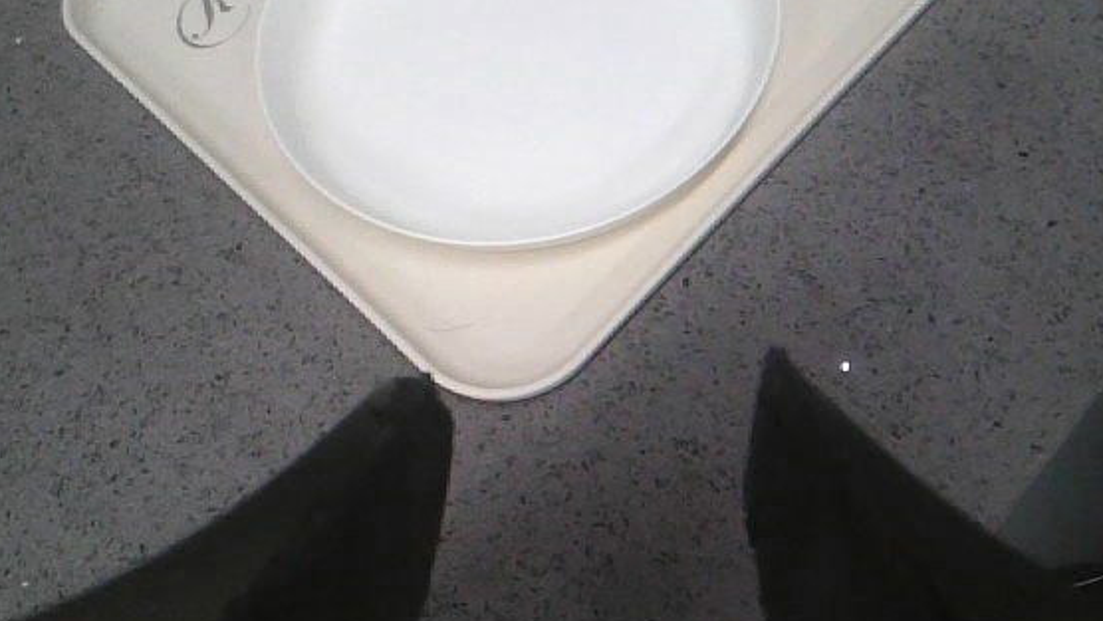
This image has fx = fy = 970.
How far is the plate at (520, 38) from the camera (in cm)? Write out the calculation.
True span ≈ 18.4 cm
Edges: (258, 37), (776, 37)
Span in the image = 776 − 258 = 518 px
Distance = focal length × true span ÷ span in the image = 970 × 18.4 ÷ 518 = 34.5 cm
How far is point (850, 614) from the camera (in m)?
0.088
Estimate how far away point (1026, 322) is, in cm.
29.1
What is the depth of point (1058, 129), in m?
0.321
